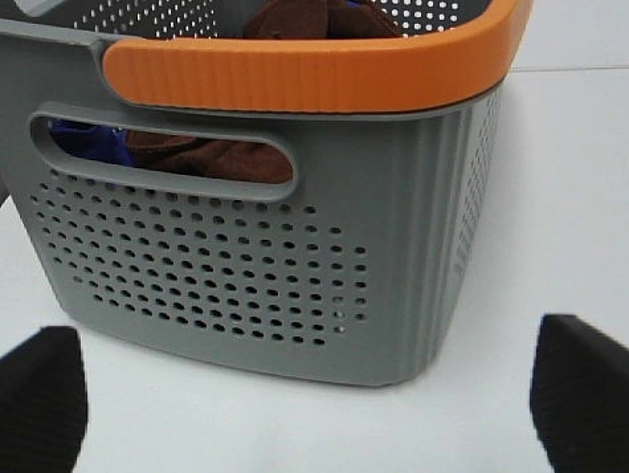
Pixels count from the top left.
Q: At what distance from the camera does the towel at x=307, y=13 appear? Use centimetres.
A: 50.8 centimetres.
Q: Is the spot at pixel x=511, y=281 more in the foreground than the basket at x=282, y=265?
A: No.
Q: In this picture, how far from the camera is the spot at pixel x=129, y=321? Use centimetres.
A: 35.7 centimetres.
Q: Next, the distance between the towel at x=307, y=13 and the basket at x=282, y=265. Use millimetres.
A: 287 millimetres.
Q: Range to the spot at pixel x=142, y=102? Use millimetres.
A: 237 millimetres.
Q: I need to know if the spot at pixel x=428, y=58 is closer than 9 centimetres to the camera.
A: No.
